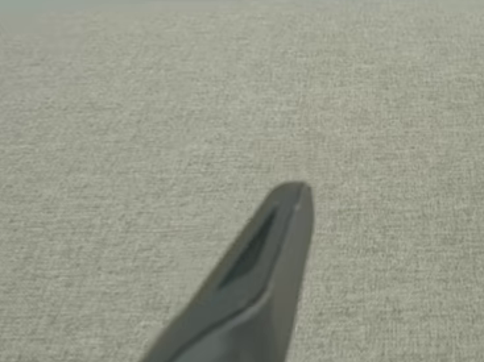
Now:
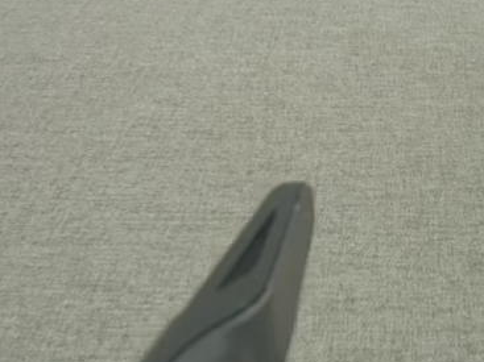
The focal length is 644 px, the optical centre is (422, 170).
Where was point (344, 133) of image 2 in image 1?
[380, 161]
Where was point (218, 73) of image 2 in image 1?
[261, 112]
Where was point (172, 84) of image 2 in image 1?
[220, 125]
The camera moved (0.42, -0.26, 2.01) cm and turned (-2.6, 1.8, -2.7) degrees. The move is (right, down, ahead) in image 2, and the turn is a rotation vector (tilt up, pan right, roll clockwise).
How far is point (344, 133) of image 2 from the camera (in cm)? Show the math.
Same point in image 1: (380, 161)
Lens distortion: small
Without the rotation = (380, 161) rotated by (2.6, -1.8, 2.7) degrees = (361, 129)
Disparity in x = 361 - 344 = 17 px
Pixels from centre = 361 - 422 = -61 px
Depth = (focal length · move right - pixels from centre · move ahead) / disparity = (644 · 0.42 - (-61) · 2.01) / 17 = (270.48 - (-122.61)) / 17 = 393.09 / 17 = 23.1 cm
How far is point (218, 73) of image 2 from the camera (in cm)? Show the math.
Same point in image 1: (261, 112)
Lens distortion: small
Without the rotation = (261, 112) rotated by (2.6, -1.8, 2.7) degrees = (242, 74)
Disparity in x = 242 - 218 = 24 px
Pixels from centre = 242 - 422 = -180 px
Depth = (focal length · move right - pixels from centre · move ahead) / disparity = (644 · 0.42 - (-180) · 2.01) / 24 = (270.48 - (-361.8)) / 24 = 632.28 / 24 = 26.3 cm
